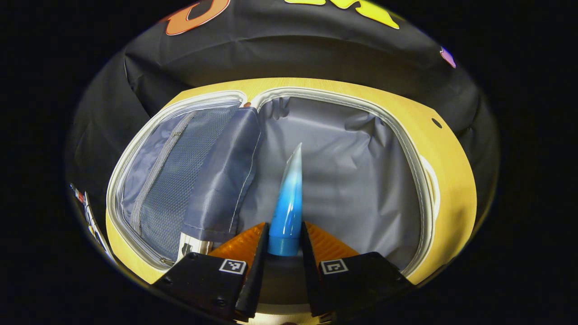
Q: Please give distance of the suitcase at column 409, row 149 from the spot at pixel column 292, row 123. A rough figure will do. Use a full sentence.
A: From the suitcase at column 409, row 149 to the spot at pixel column 292, row 123 it is 175 millimeters.
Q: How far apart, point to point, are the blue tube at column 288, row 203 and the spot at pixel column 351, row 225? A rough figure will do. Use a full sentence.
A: distance from the blue tube at column 288, row 203 to the spot at pixel column 351, row 225 is roughly 83 millimeters
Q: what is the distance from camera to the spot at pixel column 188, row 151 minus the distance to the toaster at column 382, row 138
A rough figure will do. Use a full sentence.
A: I can't spot any toaster.
